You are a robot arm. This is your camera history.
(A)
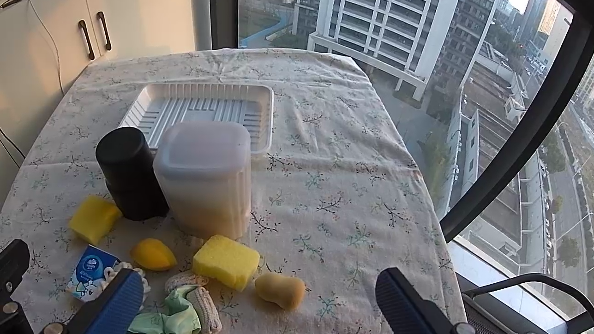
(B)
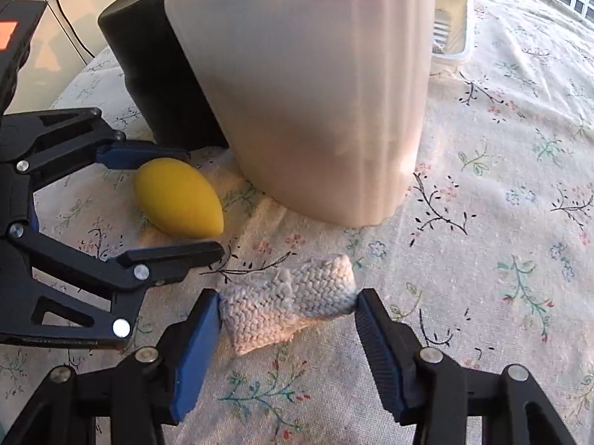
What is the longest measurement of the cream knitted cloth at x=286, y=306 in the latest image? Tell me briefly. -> Best guess, 0.05 meters.
